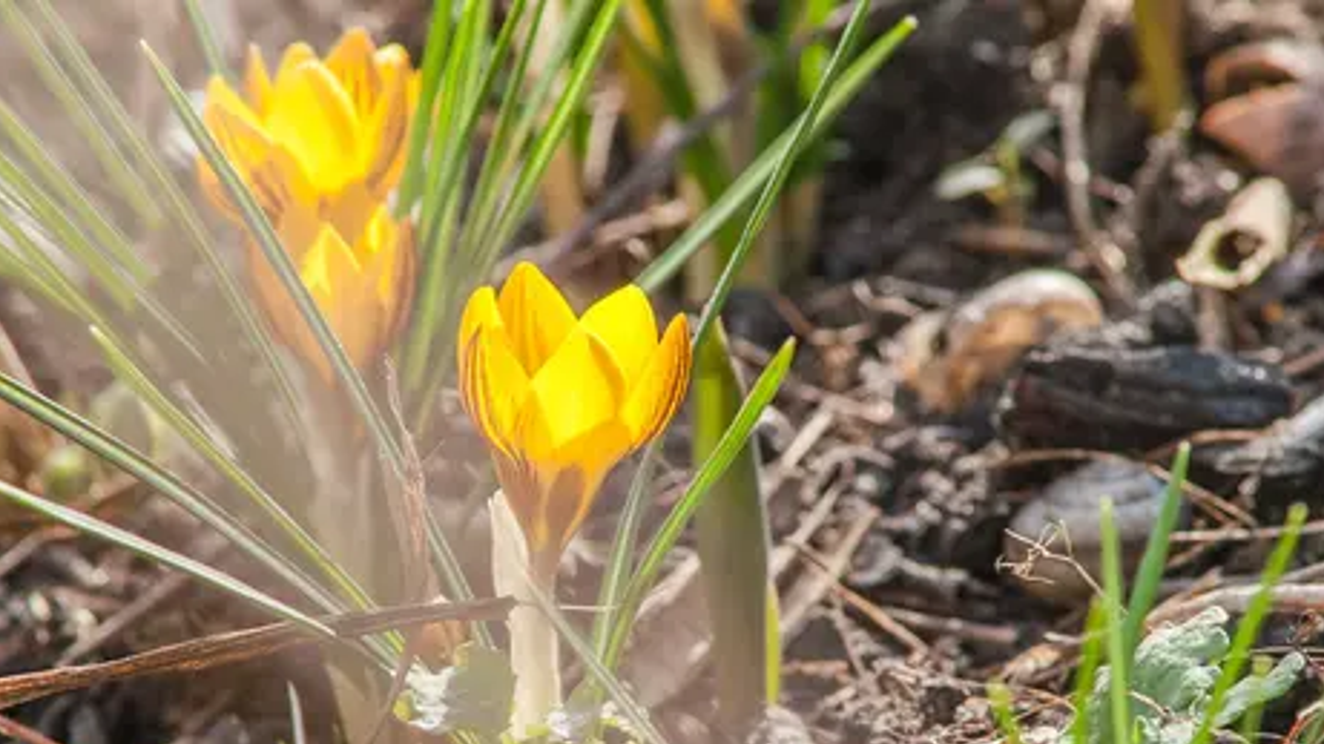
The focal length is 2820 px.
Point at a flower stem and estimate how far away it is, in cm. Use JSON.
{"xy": [527, 621], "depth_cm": 39.6}
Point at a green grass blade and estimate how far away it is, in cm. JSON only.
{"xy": [311, 317], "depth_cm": 39.3}
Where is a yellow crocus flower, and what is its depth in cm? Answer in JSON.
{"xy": [564, 394], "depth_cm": 36.8}
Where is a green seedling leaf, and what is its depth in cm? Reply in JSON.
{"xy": [1170, 699], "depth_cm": 37.9}
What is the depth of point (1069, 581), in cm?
49.2
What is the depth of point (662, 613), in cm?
50.6
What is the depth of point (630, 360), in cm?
36.9
